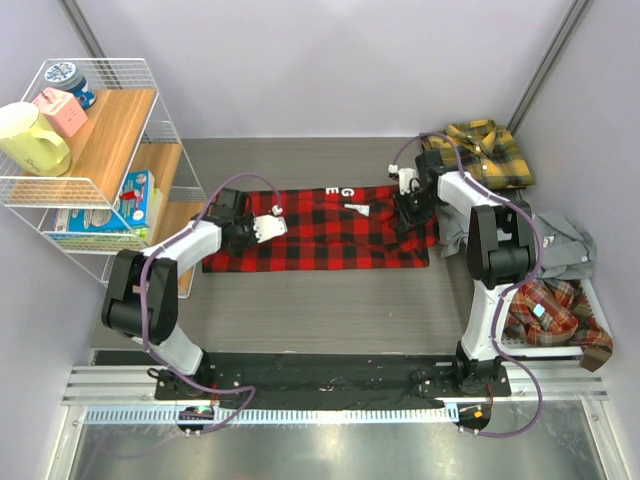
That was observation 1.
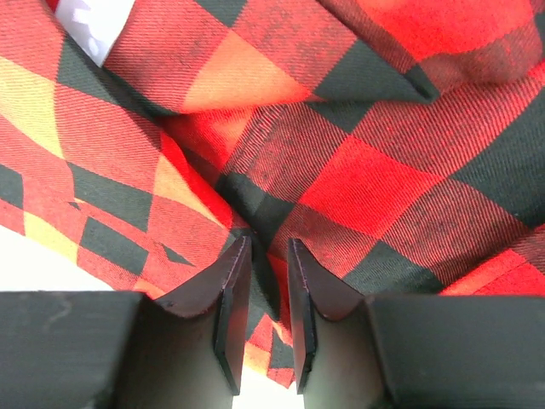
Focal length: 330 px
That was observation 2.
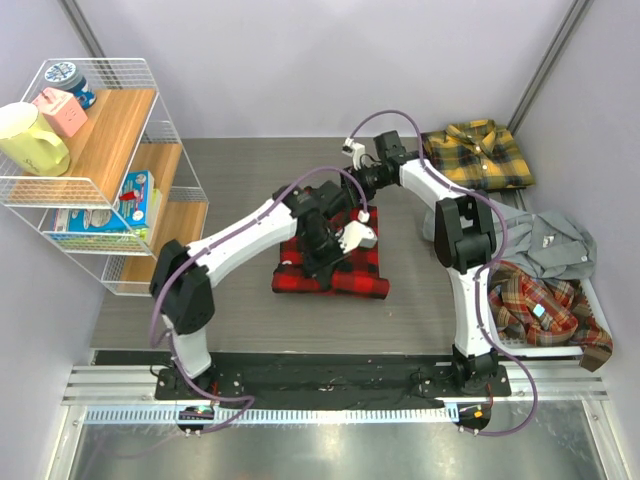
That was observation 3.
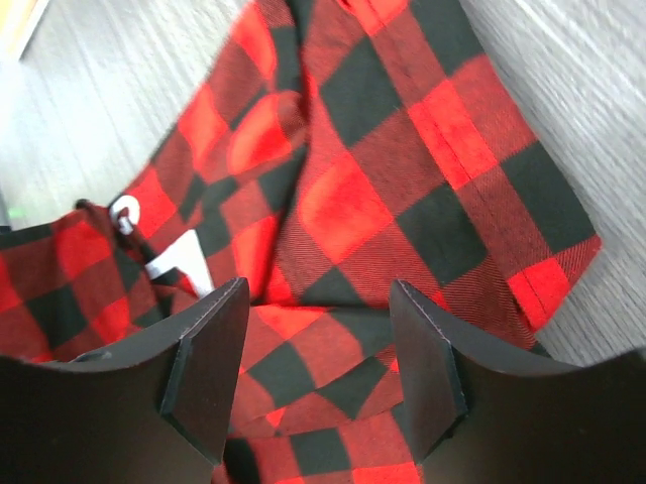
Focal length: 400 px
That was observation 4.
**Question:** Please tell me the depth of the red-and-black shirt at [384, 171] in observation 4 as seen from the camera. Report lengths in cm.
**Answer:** 18.5

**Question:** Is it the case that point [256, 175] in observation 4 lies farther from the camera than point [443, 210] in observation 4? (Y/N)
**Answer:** Y

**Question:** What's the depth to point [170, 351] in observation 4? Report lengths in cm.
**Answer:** 7.9

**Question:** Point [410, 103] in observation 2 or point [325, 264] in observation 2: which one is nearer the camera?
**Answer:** point [410, 103] in observation 2

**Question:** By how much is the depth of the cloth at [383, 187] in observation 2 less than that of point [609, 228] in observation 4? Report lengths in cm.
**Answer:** 2.2

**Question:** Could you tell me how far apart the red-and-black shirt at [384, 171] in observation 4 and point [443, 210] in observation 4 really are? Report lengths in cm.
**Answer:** 3.3

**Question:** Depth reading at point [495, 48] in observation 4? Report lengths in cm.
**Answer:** 16.8

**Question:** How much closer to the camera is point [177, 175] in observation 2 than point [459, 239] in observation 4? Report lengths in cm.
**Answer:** 3.8

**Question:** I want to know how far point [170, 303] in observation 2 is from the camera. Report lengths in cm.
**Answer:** 7.3

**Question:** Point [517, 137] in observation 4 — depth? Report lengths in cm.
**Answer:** 15.4

